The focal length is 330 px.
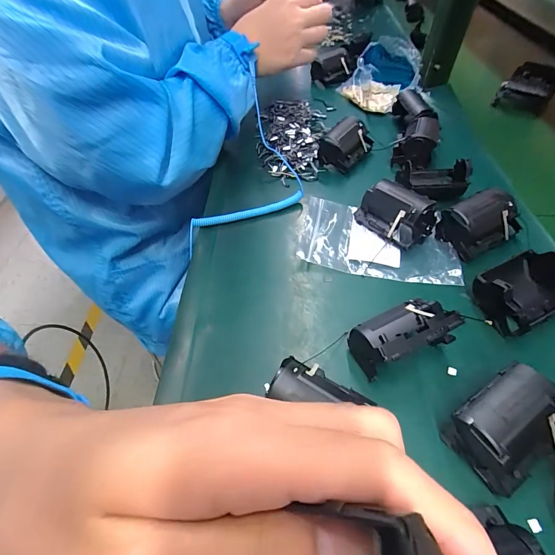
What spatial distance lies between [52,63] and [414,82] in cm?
46.6

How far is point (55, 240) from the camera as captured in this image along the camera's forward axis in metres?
0.461

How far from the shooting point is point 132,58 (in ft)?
0.936

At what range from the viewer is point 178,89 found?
358mm

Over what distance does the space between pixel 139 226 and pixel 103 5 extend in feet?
0.741

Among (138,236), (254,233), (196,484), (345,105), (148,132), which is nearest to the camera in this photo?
(196,484)

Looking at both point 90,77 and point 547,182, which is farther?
point 547,182

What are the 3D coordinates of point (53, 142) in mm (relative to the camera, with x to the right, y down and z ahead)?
(-206, -124, 304)

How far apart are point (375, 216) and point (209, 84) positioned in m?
0.233

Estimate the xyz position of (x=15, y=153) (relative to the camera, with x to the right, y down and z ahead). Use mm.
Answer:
(-283, -134, 357)

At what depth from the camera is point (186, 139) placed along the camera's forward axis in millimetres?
360

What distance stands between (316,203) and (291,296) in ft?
0.403

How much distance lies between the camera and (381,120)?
52.8 cm

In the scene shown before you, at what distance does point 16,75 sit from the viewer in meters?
0.257

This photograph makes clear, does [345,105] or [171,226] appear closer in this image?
[171,226]

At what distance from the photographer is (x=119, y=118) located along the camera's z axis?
29.7cm

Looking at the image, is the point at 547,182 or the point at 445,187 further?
the point at 547,182

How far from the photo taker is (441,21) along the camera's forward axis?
48.4cm

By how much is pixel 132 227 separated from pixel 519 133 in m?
0.628

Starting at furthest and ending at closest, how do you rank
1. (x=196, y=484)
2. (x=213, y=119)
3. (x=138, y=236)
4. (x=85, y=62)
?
1. (x=138, y=236)
2. (x=213, y=119)
3. (x=85, y=62)
4. (x=196, y=484)

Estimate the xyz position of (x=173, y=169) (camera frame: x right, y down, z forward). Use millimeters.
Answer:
(-111, -114, 351)

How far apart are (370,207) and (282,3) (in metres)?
0.275

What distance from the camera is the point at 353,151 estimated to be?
425mm
